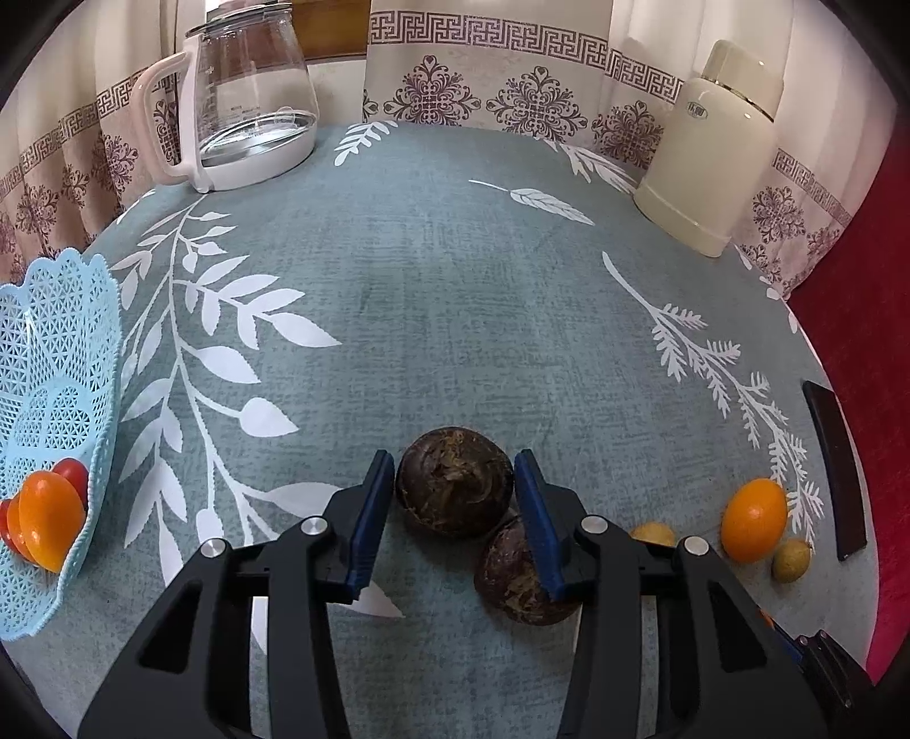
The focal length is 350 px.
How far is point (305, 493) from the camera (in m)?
0.12
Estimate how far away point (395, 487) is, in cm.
11.5
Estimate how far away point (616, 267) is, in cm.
22.6
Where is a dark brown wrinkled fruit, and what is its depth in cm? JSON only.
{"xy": [453, 481], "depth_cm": 10.5}
